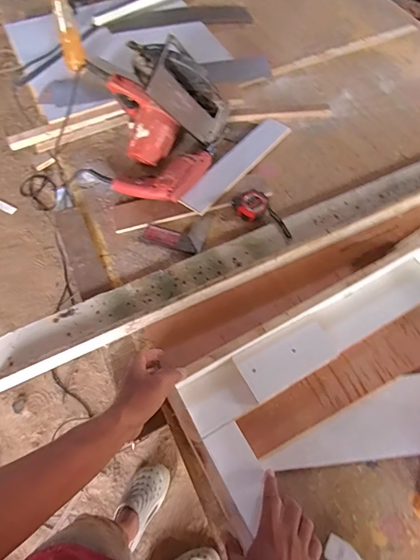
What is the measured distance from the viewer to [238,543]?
541mm

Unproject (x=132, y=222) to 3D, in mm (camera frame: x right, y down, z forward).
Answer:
(-169, -125, 845)

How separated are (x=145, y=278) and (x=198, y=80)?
44.3 cm

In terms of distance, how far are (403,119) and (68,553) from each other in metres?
1.166

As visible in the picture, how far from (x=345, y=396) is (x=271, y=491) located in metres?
0.213

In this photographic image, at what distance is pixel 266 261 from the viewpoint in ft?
2.494

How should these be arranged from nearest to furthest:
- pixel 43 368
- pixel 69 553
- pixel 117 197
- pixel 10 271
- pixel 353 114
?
1. pixel 69 553
2. pixel 43 368
3. pixel 117 197
4. pixel 353 114
5. pixel 10 271

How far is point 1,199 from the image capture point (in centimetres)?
193.9

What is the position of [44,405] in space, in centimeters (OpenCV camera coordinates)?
(-62.0, 46.9, 149.3)

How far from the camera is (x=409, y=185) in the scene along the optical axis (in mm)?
869

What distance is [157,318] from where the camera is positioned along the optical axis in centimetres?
72.1

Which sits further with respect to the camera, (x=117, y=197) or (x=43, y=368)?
(x=117, y=197)

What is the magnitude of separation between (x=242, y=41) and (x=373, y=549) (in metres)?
1.264

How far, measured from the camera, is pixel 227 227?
84.6 centimetres

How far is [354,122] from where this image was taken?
1.005 metres

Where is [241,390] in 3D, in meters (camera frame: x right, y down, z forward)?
(0.053, 0.183, 0.659)

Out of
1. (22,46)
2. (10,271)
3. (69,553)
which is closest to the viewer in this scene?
(69,553)

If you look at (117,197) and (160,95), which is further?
(117,197)

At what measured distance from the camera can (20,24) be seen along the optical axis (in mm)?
1130

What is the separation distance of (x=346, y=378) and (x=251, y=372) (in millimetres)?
171

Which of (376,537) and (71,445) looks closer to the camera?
(71,445)

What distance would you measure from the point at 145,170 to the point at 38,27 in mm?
608

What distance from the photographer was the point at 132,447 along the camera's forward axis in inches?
55.48
